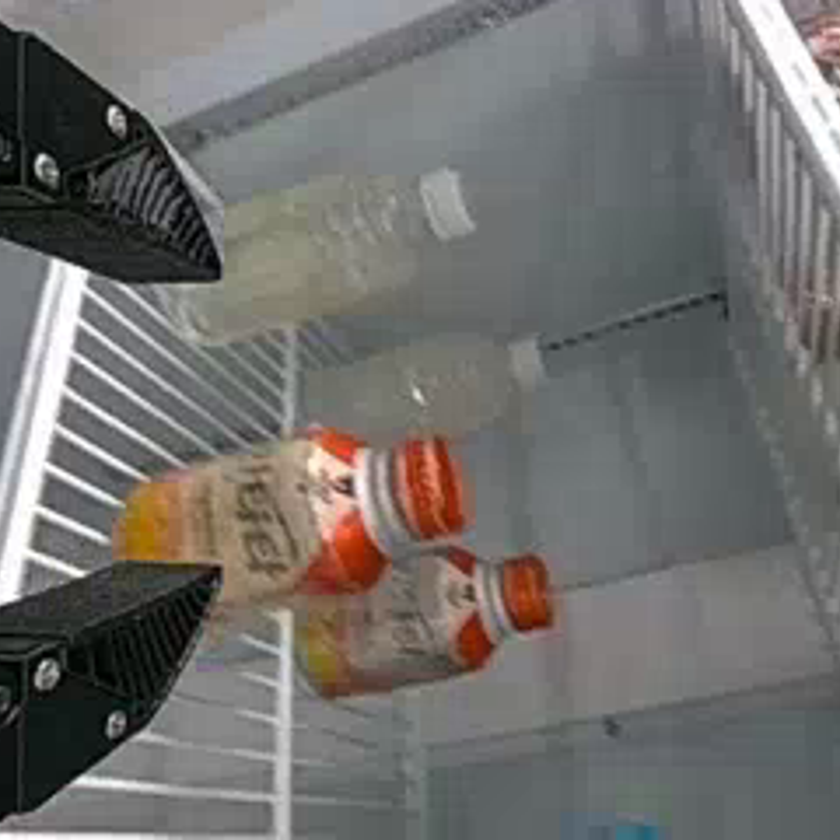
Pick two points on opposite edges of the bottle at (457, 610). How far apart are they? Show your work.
Physical size ≈ 12.9 cm
Endpoints: (300, 653), (546, 586)
Size in the image = sqrt((546 - 300)^2 + (653 - 586)^2) = 255 px
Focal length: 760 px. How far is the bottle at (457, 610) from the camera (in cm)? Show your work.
Distance = focal length * physical size / size in the image = 760 * 12.9 / 255 = 38.4 cm
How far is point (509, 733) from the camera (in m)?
0.502
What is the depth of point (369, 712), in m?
0.490
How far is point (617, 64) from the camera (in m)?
0.399
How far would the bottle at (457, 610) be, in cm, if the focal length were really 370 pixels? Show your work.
Distance = focal length * physical size / size in the image = 370 * 12.9 / 255 = 18.7 cm
